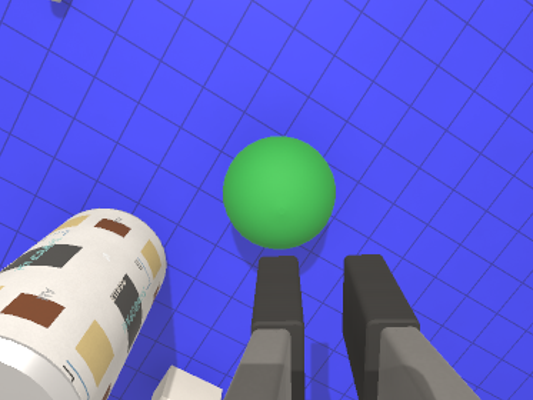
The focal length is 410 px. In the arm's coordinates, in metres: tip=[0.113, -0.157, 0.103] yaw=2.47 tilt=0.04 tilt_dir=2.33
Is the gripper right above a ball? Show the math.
Ball: pixel (279, 192)
Going straight down, the gripper lands at: (299, 212)
Gap right in the picture ≈ -0.009 m
Gap up in the picture ≈ 0.010 m
Picture right, in the arm's axes = (cos(yaw), sin(yaw)) = (cos(2.47), sin(2.47)) = (-0.783, 0.622)
Picture up, in the arm's axes = (-sin(yaw), cos(yaw)) = (-0.622, -0.783)
Move = gap right * picture right + gap up * picture up = -0.009 * (-0.783, 0.622) + 0.010 * (-0.622, -0.783) = (0.001, -0.013) m
New position = tip + move = (0.113, -0.157) + (0.001, -0.013) = (0.114, -0.170) m
Distance to move = sqrt(0.001^2 + (-0.013)^2) = 0.013 m
Lined up (within 0.02 m)? 0.013 < 0.02, so yes
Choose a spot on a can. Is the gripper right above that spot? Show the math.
Can: pixel (27, 340)
Going straight down, the gripper lands at: (299, 212)
Gap right in the picture ≈ -0.089 m
Gap up in the picture ≈ -0.018 m
Picture right, in the arm's axes = (cos(yaw), sin(yaw)) = (cos(2.47), sin(2.47)) = (-0.783, 0.622)
Picture up, in the arm's axes = (-sin(yaw), cos(yaw)) = (-0.622, -0.783)
Move = gap right * picture right + gap up * picture up = -0.089 * (-0.783, 0.622) + (-0.018) * (-0.622, -0.783) = (0.081, -0.041) m
New position = tip + move = (0.113, -0.157) + (0.081, -0.041) = (0.194, -0.198) m
Distance to move = sqrt(0.081^2 + (-0.041)^2) = 0.091 m
Lined up (within 0.02 m)? 0.091 >= 0.02, so no
